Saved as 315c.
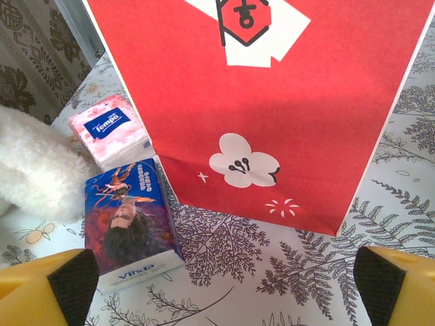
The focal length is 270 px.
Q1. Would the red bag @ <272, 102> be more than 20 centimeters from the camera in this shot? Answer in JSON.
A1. {"value": false}

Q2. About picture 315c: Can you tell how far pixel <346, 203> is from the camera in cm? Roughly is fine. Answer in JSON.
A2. {"value_cm": 13}

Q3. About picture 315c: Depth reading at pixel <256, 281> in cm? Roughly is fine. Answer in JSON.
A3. {"value_cm": 15}

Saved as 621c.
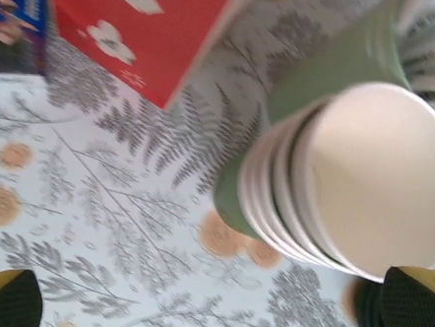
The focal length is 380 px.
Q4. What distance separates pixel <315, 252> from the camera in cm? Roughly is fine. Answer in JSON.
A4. {"value_cm": 18}

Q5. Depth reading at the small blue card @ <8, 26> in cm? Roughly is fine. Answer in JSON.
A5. {"value_cm": 27}

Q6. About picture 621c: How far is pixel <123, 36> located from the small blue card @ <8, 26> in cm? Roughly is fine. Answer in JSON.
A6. {"value_cm": 10}

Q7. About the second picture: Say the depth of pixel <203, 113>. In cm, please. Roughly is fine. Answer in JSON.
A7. {"value_cm": 33}

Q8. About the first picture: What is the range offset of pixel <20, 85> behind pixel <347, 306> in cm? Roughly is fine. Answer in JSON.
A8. {"value_cm": 18}

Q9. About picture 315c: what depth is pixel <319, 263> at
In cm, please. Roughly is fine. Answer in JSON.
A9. {"value_cm": 16}

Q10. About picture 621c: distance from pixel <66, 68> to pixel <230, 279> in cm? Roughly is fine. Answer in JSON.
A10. {"value_cm": 22}

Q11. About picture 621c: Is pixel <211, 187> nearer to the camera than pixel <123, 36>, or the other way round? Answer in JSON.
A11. {"value": "pixel <123, 36>"}

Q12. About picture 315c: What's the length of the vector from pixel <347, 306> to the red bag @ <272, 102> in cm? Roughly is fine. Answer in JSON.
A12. {"value_cm": 12}

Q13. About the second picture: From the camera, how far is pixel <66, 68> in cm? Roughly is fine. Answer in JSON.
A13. {"value_cm": 30}

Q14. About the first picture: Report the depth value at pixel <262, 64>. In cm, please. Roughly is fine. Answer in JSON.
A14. {"value_cm": 9}

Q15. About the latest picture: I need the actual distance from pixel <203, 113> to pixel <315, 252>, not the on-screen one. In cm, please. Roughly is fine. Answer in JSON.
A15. {"value_cm": 19}

